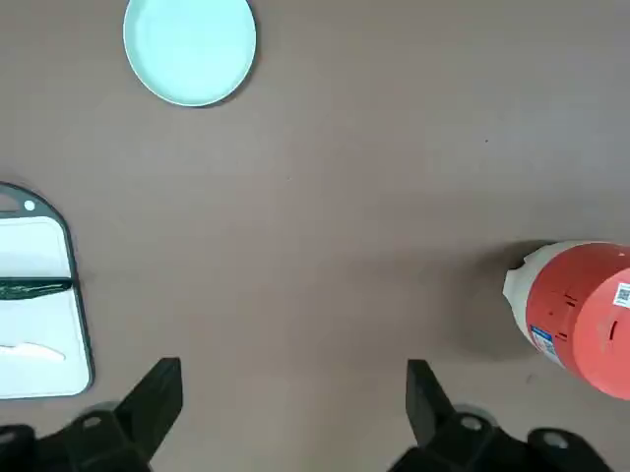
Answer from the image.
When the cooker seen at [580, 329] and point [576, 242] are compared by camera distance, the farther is point [576, 242].
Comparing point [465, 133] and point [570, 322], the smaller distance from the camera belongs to point [570, 322].
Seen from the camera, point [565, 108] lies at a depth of 55.6 cm.
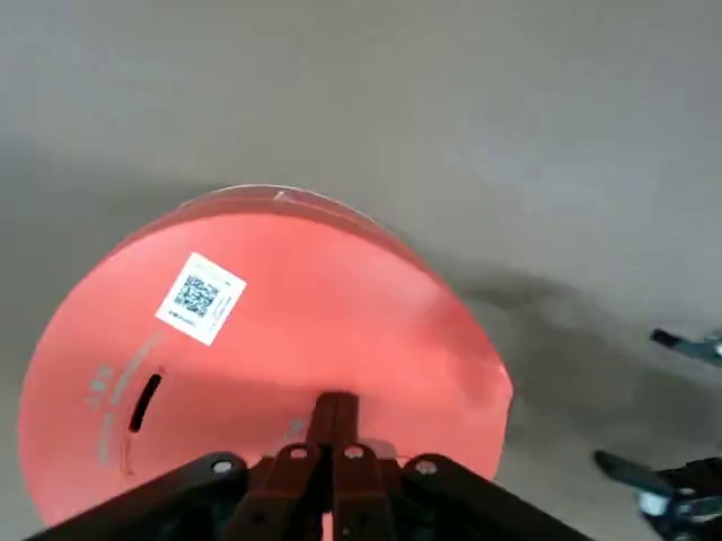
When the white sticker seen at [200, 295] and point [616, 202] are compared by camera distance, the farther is point [616, 202].
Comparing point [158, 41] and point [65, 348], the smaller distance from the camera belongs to point [65, 348].
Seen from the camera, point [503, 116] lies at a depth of 32.4 cm.
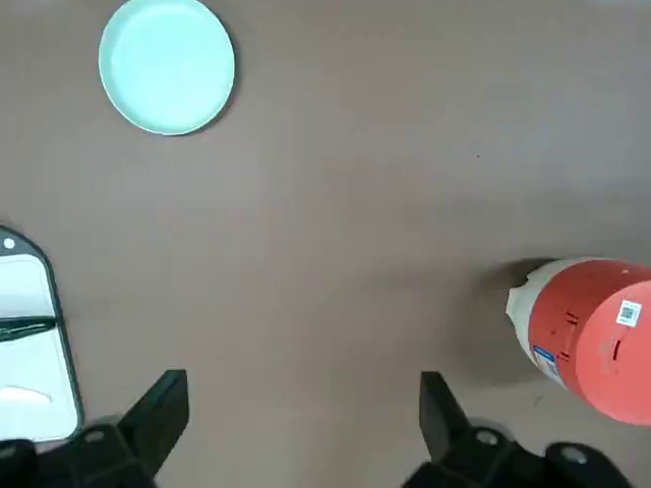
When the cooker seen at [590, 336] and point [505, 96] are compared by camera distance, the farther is point [505, 96].
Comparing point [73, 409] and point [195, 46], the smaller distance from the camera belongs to point [195, 46].
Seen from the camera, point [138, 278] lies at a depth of 59.6 cm.
